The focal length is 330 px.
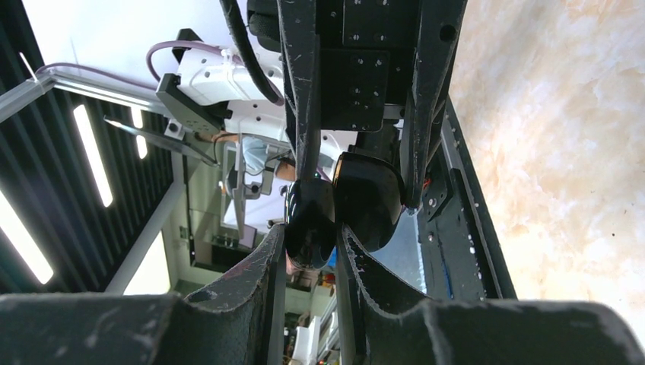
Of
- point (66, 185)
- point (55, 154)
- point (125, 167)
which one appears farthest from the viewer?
point (125, 167)

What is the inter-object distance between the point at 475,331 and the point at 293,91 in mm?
140

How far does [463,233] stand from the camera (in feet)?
1.349

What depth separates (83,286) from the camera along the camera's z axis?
11.195ft

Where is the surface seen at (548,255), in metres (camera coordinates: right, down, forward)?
(0.191, 0.060, 0.276)

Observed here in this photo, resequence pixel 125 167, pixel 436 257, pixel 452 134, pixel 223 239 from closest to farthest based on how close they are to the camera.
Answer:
1. pixel 436 257
2. pixel 452 134
3. pixel 125 167
4. pixel 223 239

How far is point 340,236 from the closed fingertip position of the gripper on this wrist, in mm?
23

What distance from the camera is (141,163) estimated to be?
3897 millimetres

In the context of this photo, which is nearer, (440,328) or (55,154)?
(440,328)

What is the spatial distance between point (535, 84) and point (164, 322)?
41.2 cm

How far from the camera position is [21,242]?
2.451 meters

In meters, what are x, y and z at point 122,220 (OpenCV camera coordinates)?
(-2.340, 0.422, 3.805)

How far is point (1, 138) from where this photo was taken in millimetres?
2145

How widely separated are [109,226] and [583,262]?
165.52 inches

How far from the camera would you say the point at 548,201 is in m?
0.291

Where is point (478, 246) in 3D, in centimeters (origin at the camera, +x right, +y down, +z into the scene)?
(18.1, 7.2, 38.1)

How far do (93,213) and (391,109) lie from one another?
387.0cm

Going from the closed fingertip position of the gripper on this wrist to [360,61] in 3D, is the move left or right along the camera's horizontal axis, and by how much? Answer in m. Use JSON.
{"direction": "right", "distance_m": 0.024}

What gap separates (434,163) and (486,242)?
0.191 metres

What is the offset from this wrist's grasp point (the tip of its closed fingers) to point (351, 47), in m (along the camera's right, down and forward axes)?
(0.019, -0.093, 0.025)

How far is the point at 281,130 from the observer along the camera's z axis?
481 millimetres

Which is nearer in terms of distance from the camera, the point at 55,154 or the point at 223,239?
the point at 55,154

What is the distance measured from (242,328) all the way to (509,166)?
14.74 inches

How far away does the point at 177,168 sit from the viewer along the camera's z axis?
180.73 inches

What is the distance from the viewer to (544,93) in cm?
32.8

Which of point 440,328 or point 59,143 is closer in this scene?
point 440,328

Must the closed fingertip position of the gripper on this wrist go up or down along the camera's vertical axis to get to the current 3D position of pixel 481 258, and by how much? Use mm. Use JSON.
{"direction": "down", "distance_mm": 62}
